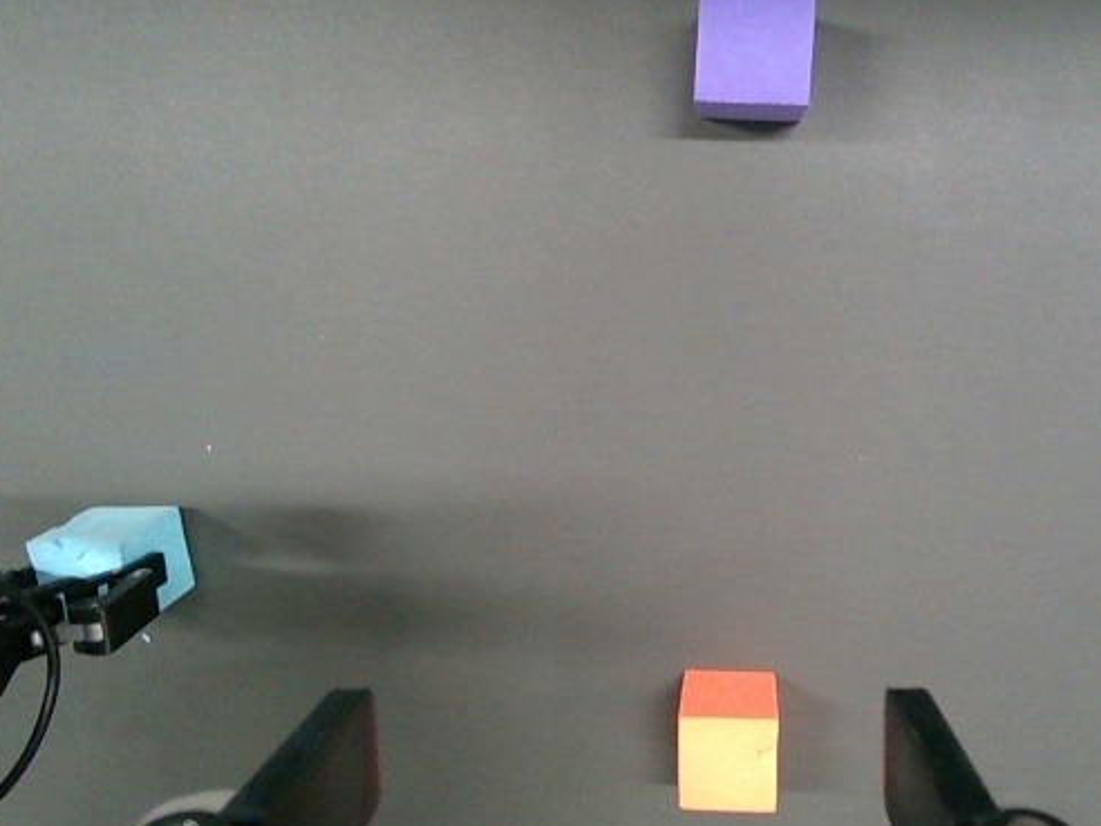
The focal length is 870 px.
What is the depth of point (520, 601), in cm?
58.1
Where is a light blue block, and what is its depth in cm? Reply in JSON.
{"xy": [106, 538], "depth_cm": 53.0}
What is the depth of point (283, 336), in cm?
55.9
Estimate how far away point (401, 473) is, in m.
0.571
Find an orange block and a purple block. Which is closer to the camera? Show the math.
Orange block: at (726, 706), depth ≈ 54.0 cm
Purple block: at (757, 27), depth ≈ 45.0 cm
Depths: 45.0 < 54.0
Closer to the camera: purple block
